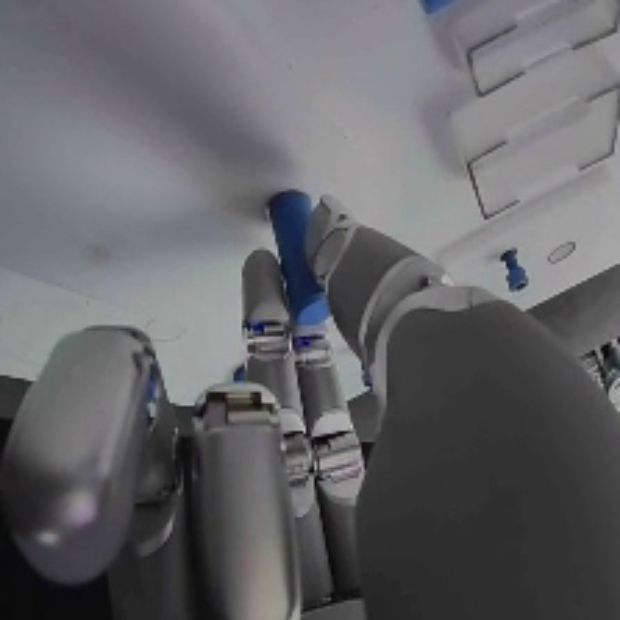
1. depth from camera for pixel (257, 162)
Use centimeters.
13.5 cm.
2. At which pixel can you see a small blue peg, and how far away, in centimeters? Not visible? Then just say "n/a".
(293, 237), 13.5 cm
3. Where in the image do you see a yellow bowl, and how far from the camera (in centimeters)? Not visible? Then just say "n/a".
n/a
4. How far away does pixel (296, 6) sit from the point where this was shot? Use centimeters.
9.5 cm.
